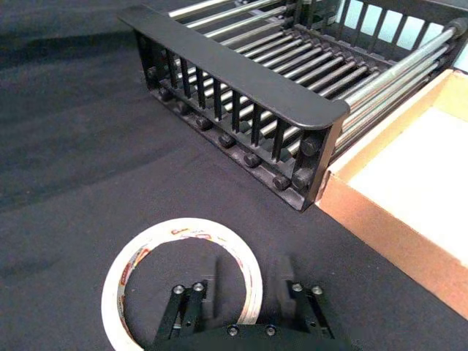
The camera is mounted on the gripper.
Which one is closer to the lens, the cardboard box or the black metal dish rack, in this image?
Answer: black metal dish rack
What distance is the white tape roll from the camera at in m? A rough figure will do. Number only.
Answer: 0.15
